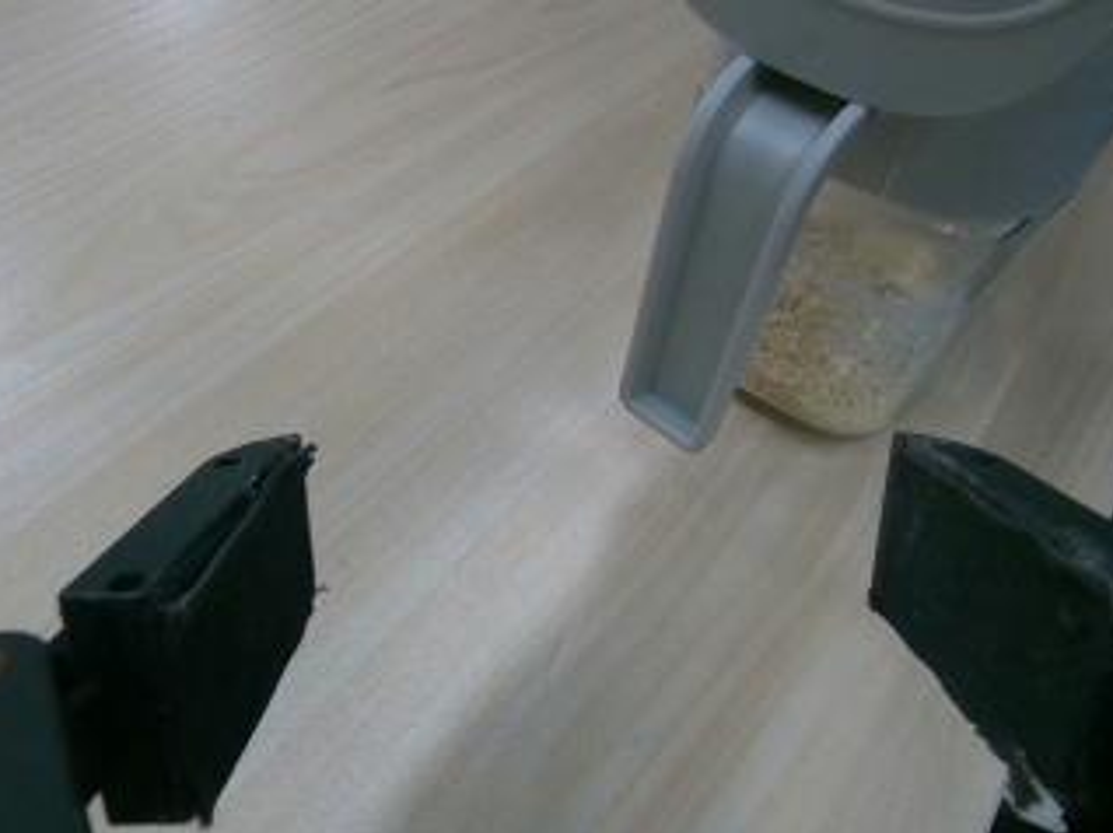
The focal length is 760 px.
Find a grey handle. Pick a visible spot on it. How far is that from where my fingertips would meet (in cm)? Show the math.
Where the fingertips would meet: at (600, 471), depth ≈ 11.4 cm
Grey handle: at (768, 131), depth ≈ 11.8 cm
Ahead = object depth - fingertip depth = 11.8 - 11.4 = 0.4 cm
Right of the fingertips ≈ 2.7 cm
Down from the fingertips ≈ -5.2 cm
Distance = √(ahead² + right² + down²) = √(0.4² + 2.7² + (-5.2)²) = 5.9 cm
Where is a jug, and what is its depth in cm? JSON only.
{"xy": [985, 78], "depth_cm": 10.1}
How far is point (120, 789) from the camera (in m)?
0.067
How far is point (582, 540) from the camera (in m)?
0.171
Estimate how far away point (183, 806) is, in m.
0.067
